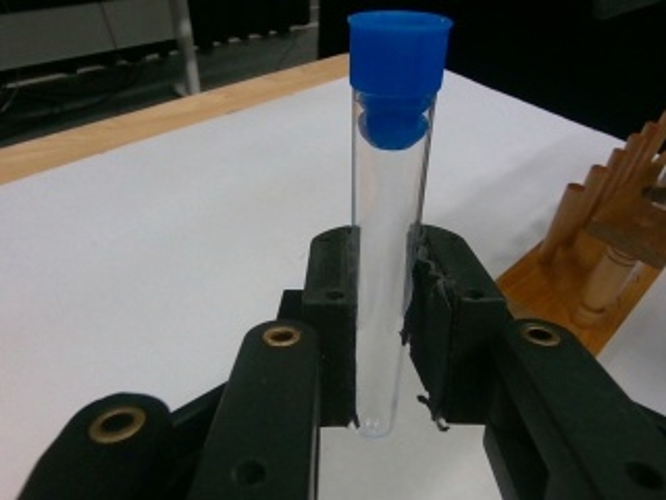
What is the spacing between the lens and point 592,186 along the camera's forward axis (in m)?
0.269

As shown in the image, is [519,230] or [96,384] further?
[519,230]

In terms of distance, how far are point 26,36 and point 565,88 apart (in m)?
1.544

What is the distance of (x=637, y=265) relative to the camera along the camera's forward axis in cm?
21.8

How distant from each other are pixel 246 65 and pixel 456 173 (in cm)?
200.0

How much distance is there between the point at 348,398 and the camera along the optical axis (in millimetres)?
85

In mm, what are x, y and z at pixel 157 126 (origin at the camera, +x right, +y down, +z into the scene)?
(-178, -125, 459)

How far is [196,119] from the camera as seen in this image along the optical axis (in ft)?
1.555

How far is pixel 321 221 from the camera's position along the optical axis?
32.9 centimetres

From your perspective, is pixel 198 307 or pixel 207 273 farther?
pixel 207 273

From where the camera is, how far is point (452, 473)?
20.0 centimetres

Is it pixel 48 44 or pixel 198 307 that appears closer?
pixel 198 307

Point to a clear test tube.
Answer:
[390,219]

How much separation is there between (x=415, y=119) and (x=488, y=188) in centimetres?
33.1

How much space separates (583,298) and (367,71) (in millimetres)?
229

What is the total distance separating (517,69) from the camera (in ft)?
3.098

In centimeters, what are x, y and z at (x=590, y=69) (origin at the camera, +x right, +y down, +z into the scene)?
(48.0, -33.6, 82.9)

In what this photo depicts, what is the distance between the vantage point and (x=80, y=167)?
1.189 ft
